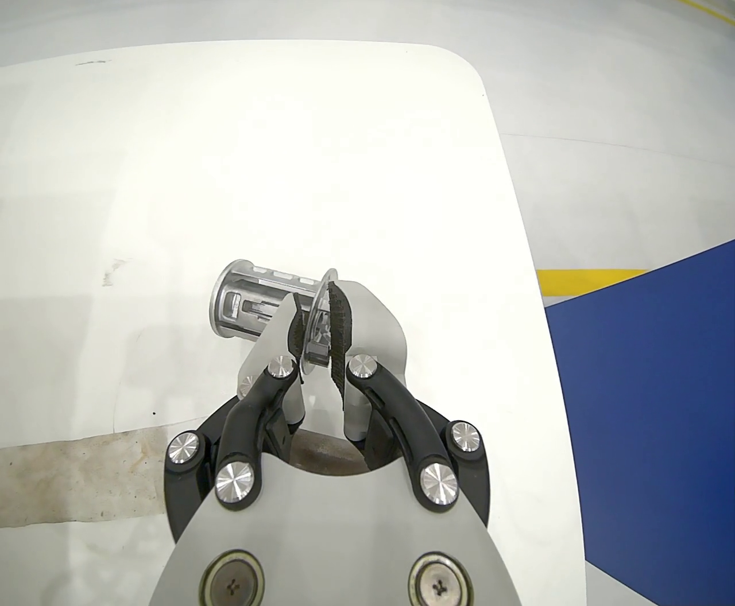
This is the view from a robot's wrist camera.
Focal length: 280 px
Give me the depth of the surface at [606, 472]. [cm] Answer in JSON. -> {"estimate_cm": 53.0}
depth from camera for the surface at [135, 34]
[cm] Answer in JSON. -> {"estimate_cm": 113.5}
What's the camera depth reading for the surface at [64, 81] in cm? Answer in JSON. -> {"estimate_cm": 22.3}
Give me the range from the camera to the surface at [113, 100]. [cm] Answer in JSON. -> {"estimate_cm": 21.9}
